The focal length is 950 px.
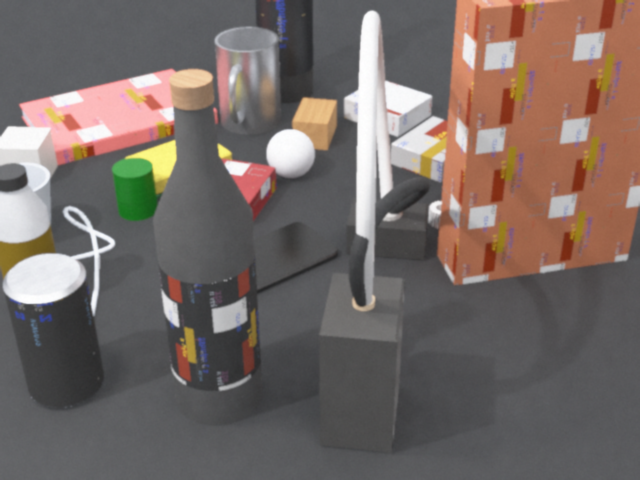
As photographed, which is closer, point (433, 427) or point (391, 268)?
point (433, 427)

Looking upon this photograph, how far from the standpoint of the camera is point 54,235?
1041 mm

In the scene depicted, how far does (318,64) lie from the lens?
1.409 m

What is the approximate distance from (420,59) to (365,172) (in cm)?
79.7

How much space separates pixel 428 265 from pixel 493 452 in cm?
26.1

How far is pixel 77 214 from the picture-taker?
1.075m

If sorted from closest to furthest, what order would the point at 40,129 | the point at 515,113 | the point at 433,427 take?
1. the point at 433,427
2. the point at 515,113
3. the point at 40,129

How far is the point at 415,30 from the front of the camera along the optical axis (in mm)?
1514

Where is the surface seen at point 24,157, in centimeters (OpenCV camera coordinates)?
(-34.2, -9.6, 110.2)

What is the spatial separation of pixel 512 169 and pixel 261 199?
1.001ft

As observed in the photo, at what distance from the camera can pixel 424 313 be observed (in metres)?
0.926

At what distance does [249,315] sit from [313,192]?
0.374 metres

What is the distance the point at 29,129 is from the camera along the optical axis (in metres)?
1.135

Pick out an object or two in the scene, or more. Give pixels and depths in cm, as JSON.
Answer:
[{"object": "can", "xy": [54, 329], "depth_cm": 76.9}]

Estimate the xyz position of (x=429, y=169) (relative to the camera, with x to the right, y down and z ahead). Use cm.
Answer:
(13.0, -8.4, 112.9)

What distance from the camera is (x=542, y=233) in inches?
37.37

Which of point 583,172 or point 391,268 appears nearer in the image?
point 583,172

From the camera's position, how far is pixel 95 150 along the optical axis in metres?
1.184
